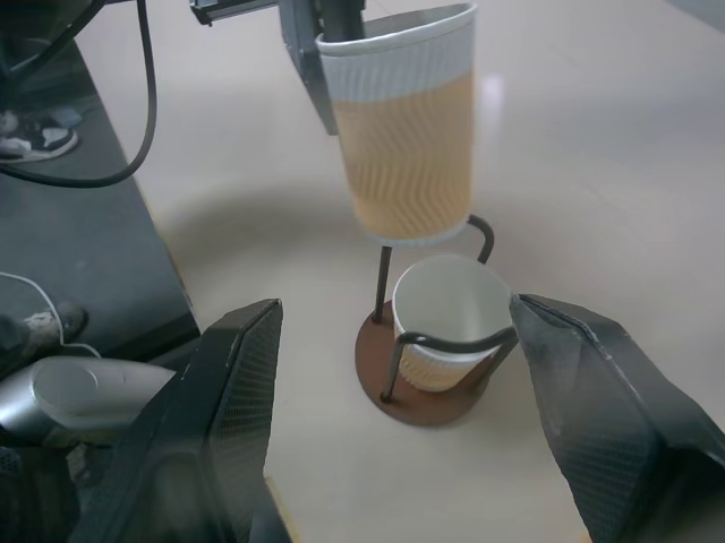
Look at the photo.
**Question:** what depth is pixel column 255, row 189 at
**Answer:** About 42.8 cm.

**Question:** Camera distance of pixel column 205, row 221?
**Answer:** About 40.7 cm.

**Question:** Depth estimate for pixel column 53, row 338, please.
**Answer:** About 107.0 cm.

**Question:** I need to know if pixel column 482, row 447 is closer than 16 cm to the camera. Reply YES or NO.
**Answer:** NO.

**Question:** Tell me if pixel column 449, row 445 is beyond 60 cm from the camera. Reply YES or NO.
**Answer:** NO.

